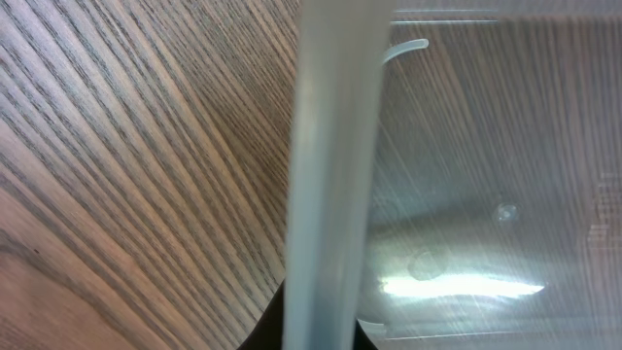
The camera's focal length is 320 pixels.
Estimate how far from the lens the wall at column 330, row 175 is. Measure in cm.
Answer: 13.4 cm
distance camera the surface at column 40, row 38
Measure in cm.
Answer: 10.7 cm
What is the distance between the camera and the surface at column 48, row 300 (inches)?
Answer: 6.1 in
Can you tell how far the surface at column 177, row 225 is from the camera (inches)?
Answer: 5.5 in
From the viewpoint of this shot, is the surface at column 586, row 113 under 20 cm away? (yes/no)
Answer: yes
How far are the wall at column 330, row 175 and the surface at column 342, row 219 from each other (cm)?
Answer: 2.2 cm
